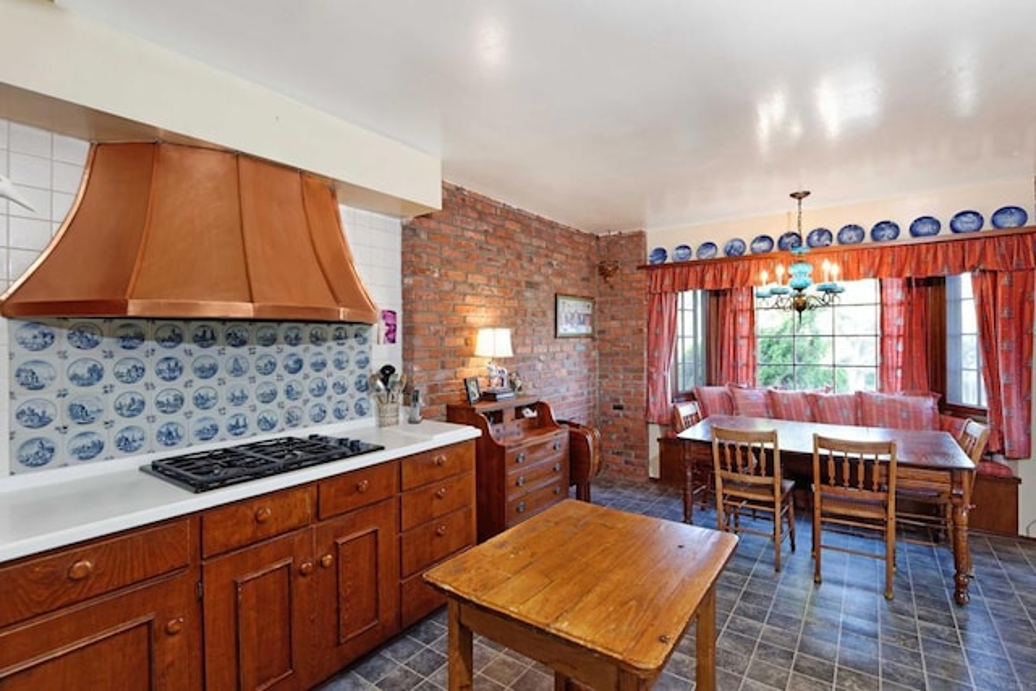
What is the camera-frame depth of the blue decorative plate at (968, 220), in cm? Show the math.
Edges: (949, 222), (984, 222)
Real size across the view ~ 24.8 cm
Size in pixels = 984 - 949 = 35 px
Focal length ~ 490 px
Depth = focal length * real size / size in pixels = 490 * 24.8 / 35 = 347.2 cm
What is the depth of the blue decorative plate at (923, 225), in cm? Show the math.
Edges: (908, 227), (941, 225)
Real size across the view ~ 24.3 cm
Size in pixels = sqrt((941 - 908)**2 + (227 - 225)**2) = 33 px
Depth = focal length * real size / size in pixels = 490 * 24.3 / 33 = 360.8 cm
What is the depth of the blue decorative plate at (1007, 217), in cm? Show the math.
Edges: (990, 219), (1028, 215)
Real size across the view ~ 26.2 cm
Size in pixels = sqrt((1028 - 990)**2 + (219 - 215)**2) = 38 px
Depth = focal length * real size / size in pixels = 490 * 26.2 / 38 = 337.8 cm
